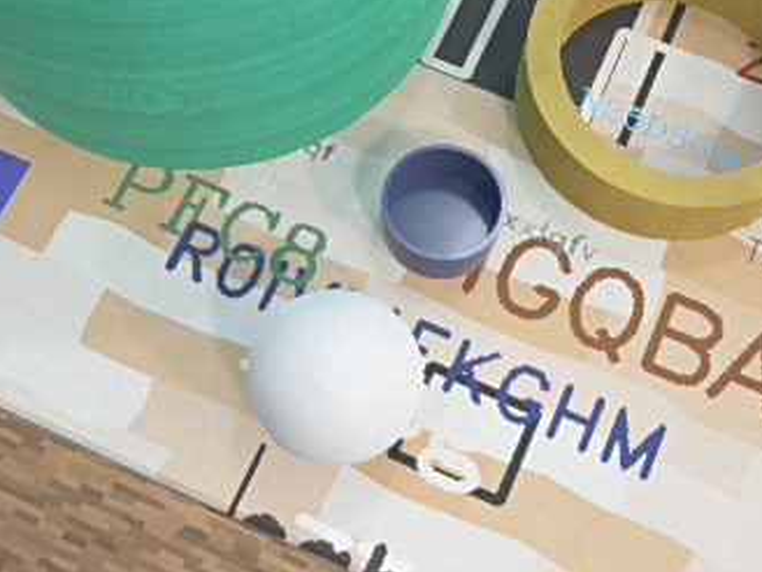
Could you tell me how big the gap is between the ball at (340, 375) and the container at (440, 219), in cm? 2.1
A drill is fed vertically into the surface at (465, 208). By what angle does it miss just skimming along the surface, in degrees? 90
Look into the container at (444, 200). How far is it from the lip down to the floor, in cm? 1.6
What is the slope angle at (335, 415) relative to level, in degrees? 40
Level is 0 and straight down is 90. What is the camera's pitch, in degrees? 69
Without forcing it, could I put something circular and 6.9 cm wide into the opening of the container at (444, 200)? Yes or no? no
